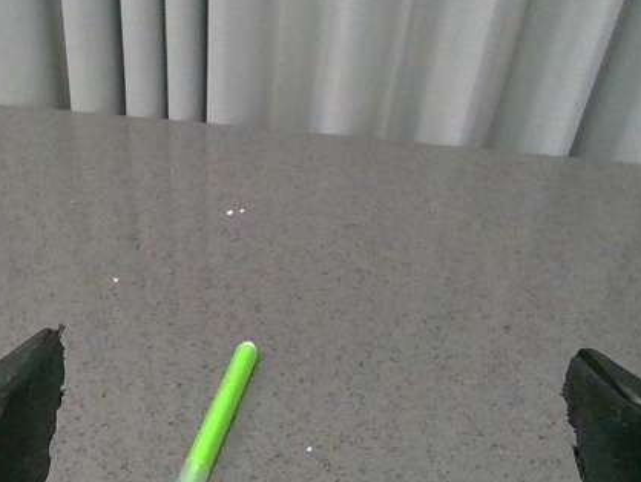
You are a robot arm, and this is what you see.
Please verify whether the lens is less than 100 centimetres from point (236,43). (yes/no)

yes

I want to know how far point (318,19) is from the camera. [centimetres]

67.1 centimetres

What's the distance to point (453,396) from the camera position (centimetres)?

41.3 centimetres

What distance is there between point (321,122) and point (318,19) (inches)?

4.7 inches

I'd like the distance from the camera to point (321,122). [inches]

28.9 inches

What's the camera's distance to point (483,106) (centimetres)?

72.7 centimetres

